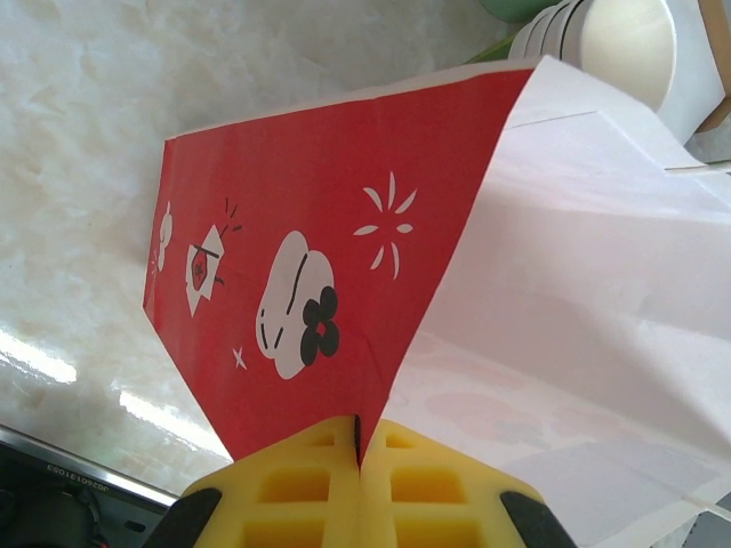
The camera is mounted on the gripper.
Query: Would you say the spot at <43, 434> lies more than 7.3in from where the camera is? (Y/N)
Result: Y
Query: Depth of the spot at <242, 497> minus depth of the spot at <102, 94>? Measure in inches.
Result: -8.9in
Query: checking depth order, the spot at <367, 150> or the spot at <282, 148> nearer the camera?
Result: the spot at <367, 150>
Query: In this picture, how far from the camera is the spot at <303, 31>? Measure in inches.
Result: 13.3in
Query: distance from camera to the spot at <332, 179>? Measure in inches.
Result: 4.3in
